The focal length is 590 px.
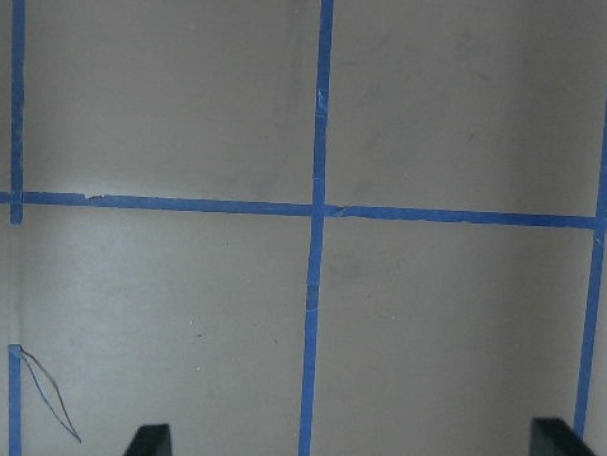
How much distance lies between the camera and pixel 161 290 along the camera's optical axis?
1.616 ft

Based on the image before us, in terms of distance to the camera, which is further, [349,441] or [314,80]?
[349,441]

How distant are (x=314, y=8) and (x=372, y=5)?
47mm

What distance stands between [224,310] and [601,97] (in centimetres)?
35.8

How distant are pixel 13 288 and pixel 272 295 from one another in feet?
0.702

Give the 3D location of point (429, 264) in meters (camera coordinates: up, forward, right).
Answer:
(-0.031, 0.496, 0.106)

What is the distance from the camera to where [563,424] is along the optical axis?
0.140 m

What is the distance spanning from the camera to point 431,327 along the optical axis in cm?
50.2

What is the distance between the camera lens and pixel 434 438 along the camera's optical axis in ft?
1.683

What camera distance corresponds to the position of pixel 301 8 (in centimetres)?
47.0

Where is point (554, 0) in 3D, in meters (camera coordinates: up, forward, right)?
(0.184, 0.475, 0.203)

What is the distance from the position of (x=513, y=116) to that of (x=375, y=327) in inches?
8.22

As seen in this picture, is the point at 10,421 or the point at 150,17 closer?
the point at 150,17

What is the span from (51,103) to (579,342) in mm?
483

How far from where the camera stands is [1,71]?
1.538 ft

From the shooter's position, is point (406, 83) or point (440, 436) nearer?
point (406, 83)

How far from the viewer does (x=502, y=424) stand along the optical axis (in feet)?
1.685

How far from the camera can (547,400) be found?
0.512 m

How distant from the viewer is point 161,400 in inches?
19.80

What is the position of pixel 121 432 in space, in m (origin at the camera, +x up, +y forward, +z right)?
(-0.174, 0.505, -0.155)

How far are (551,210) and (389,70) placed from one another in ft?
0.588
